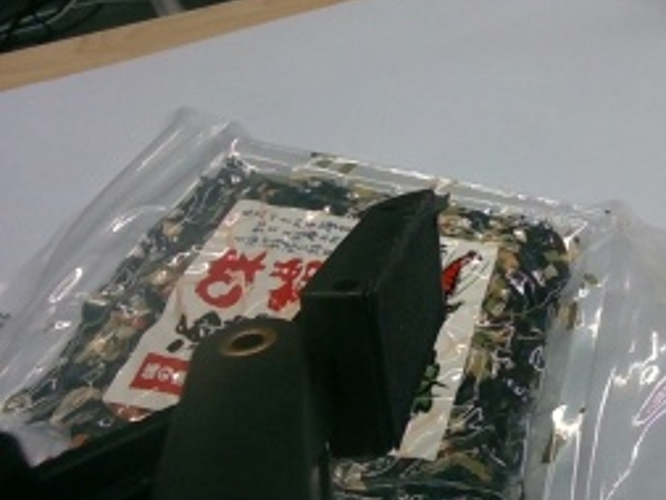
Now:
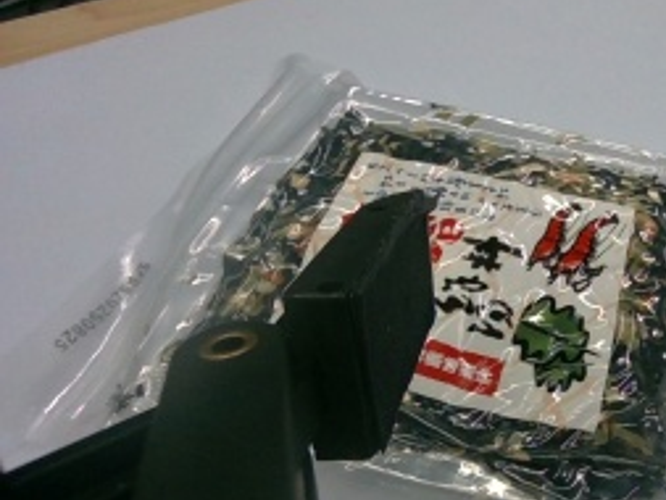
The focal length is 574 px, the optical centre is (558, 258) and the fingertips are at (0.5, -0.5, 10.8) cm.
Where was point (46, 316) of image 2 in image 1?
out of view
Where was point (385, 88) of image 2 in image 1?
[269, 138]
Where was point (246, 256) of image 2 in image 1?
[108, 303]
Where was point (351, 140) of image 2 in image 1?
[230, 189]
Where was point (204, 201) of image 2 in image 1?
[71, 250]
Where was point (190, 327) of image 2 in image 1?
[41, 374]
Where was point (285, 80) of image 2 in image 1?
[171, 132]
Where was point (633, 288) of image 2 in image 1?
[488, 322]
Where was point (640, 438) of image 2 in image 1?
[481, 464]
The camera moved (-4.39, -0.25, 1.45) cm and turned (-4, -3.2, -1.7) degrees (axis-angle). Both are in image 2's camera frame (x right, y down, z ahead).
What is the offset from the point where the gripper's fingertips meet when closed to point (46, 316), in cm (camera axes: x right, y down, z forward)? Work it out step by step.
Same point in image 1: out of view, so can't triangulate
Depth ≈ 20.6 cm
Right of the camera ≈ -18.6 cm
Down from the camera ≈ 2.1 cm
Offset = (right, down, depth) - fingertips = (-18.6, 2.1, 20.6) - (0.5, -0.5, 10.8) = (-19.1, 2.6, 9.8) cm
Between the fingers? no
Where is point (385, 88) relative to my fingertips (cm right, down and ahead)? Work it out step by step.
Same point in image 1: (269, 138)
Lens distortion: small
Corrected for the turn = (269, 138) rotated by (4, 3.2, 1.7) degrees = (308, 91)
Disparity in x = 308 - 385 = -77 px
Pixels from centre = 308 - 558 = -250 px
Depth = (focal length · move right - pixels from centre · move ahead) / disparity = (574 · (-4.39) - (-250) · 1.45) / (-77) = (-2519.86 - (-362.5)) / (-77) = -2157.36 / (-77) = 28.0 cm
Right of the camera = (x - centre x) · depth / focal length = (385 - 558) · 28.0 / 574 = -8.4 cm
Down from the camera = (y - centre y) · depth / focal length = (88 - 258) · 28.0 / 574 = -8.3 cm
Offset = (right, down, depth) - fingertips = (-8.4, -8.3, 28.0) - (0.5, -0.5, 10.8) = (-8.9, -7.8, 17.2) cm
Between the fingers? no
